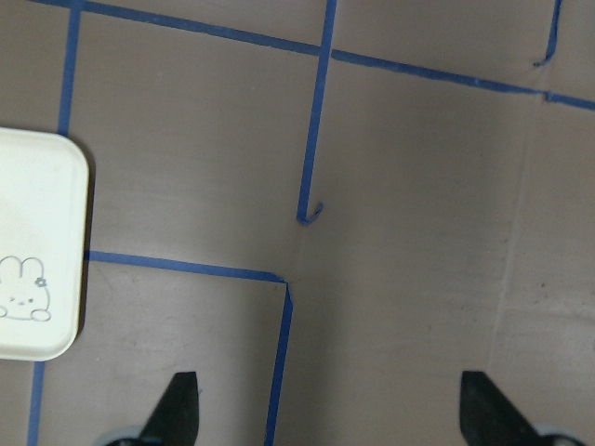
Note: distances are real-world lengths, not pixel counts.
est. distance the spot at (247,386) to the spot at (51,72)	370 mm
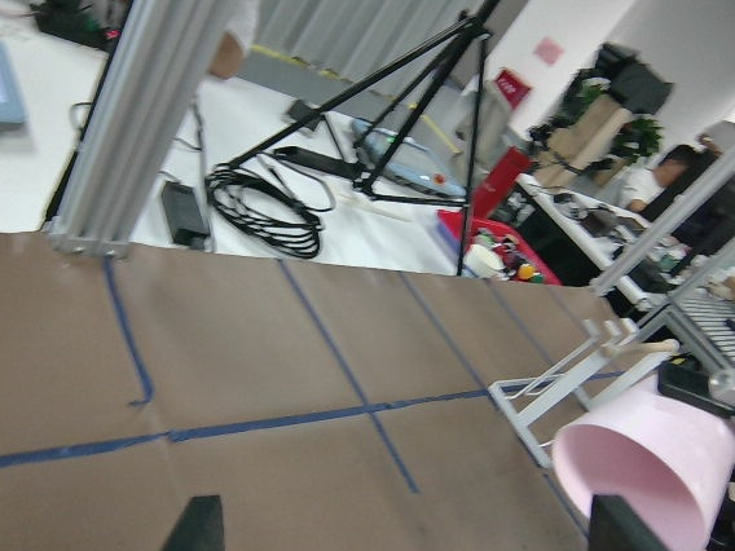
est. distance the spot at (472,287) to the spot at (440,462)	447 mm
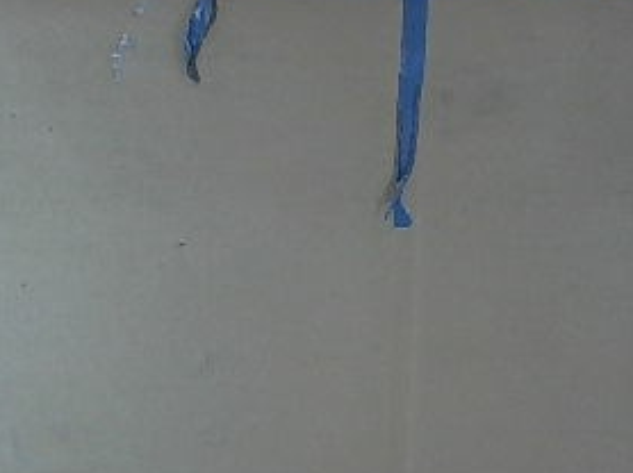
est. distance the spot at (135,255) to the spot at (625,123)	211 mm
